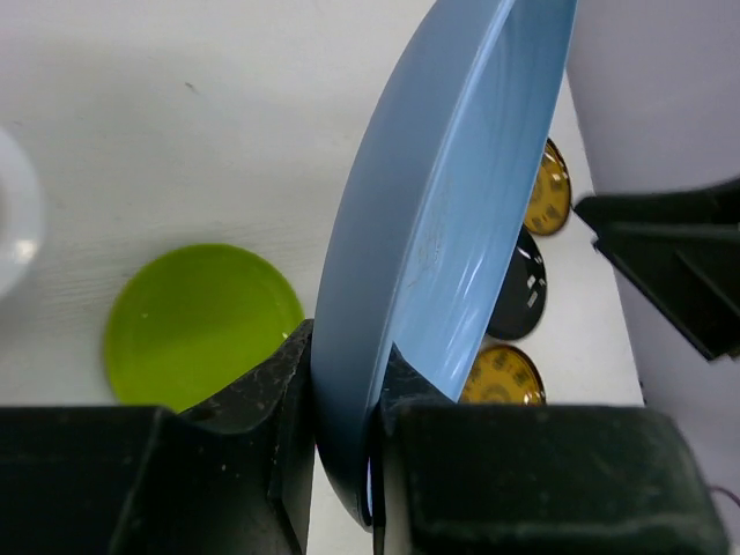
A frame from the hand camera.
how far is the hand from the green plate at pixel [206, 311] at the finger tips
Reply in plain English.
The gap from the gripper tips to the green plate is around 23.1 centimetres.
